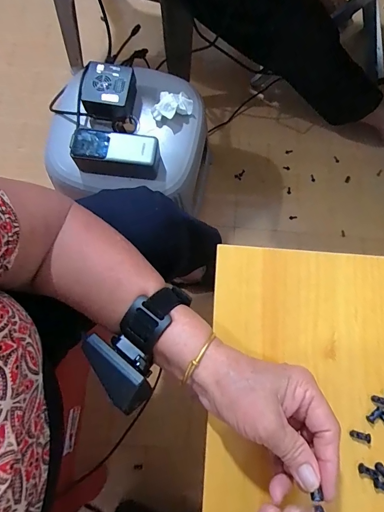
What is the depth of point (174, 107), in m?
0.563
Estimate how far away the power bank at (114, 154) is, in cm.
52.2
